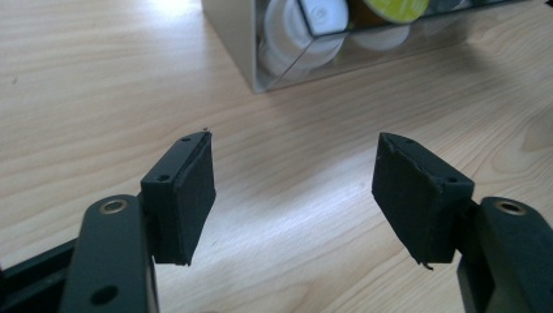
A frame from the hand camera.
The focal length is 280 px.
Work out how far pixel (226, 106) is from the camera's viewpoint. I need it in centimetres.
21.2 centimetres

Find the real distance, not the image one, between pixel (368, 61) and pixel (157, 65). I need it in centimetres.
18.1 centimetres

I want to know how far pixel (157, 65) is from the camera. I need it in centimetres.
22.5 centimetres

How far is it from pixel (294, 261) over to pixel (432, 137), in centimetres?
15.1 centimetres

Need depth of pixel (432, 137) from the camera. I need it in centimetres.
22.3 centimetres

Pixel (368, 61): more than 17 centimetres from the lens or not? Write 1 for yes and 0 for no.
1

